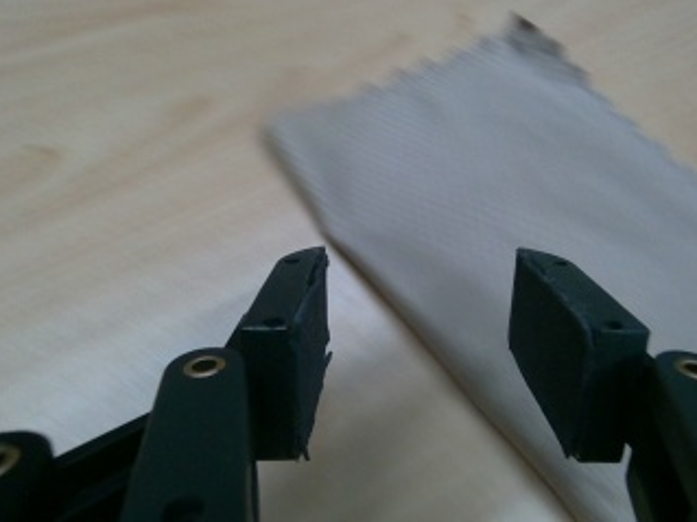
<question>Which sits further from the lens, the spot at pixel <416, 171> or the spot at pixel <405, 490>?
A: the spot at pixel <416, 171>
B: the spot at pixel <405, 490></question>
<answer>A</answer>
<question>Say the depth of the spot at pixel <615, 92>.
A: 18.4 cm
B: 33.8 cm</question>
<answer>A</answer>
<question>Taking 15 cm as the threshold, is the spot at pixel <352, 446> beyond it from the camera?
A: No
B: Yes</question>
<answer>A</answer>
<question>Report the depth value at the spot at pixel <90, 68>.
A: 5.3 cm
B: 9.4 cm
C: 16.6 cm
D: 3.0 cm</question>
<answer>C</answer>
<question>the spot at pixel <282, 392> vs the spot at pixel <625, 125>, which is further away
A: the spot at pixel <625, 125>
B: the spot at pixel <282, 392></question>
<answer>A</answer>
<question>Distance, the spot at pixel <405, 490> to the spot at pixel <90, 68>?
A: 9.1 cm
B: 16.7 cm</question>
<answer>B</answer>
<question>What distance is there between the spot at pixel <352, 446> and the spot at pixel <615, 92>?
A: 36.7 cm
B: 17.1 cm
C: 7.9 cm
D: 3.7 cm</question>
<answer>B</answer>
